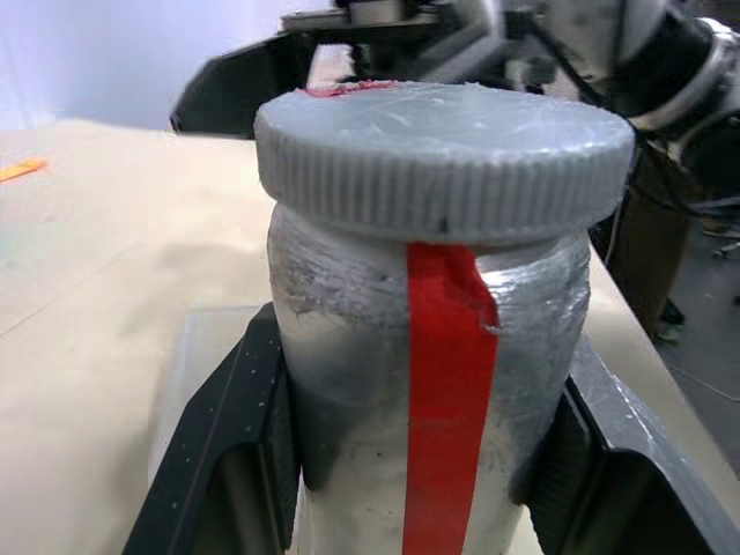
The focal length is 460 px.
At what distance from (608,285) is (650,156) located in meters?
0.123

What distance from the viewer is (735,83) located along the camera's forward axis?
0.242 meters

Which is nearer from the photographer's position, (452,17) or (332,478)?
(332,478)

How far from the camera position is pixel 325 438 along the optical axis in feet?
0.216

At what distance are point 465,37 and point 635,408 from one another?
0.117 metres

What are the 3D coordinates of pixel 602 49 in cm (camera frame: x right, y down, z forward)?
(12.1, -11.9, 23.2)

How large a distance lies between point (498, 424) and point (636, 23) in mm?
249

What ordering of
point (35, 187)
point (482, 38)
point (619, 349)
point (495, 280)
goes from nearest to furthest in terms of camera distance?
point (495, 280) → point (482, 38) → point (619, 349) → point (35, 187)

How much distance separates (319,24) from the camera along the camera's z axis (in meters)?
0.162

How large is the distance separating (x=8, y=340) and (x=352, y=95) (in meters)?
0.299

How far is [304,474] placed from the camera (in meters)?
0.077

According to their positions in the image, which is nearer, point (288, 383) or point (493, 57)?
point (288, 383)

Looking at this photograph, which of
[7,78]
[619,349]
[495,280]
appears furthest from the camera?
[7,78]

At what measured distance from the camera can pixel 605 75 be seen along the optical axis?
24.5 cm

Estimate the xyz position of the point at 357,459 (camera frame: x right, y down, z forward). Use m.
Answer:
(-0.002, 0.025, 0.064)

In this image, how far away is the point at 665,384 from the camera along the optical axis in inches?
11.05

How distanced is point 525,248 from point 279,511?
5.0cm

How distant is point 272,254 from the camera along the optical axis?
6.3 cm

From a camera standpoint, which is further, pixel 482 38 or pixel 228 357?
pixel 482 38

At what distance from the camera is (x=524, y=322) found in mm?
56

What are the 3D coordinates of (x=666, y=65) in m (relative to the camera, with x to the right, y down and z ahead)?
(0.158, -0.114, 0.238)

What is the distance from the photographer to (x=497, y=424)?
0.060 metres
